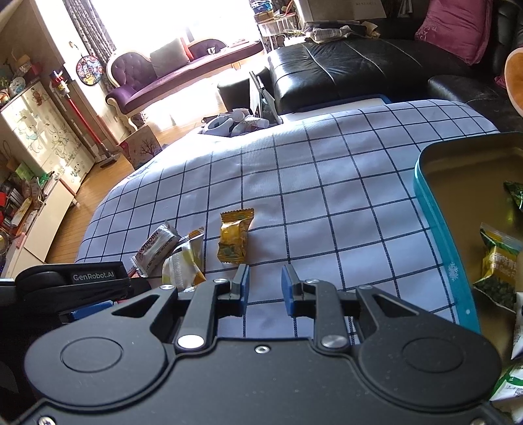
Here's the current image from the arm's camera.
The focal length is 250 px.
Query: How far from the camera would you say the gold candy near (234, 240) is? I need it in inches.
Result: about 8.3 in
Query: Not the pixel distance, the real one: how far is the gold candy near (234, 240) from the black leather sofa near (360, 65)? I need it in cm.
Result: about 111.3 cm
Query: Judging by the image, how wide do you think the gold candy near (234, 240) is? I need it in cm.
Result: about 2.4 cm
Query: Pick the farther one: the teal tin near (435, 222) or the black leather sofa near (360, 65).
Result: the black leather sofa
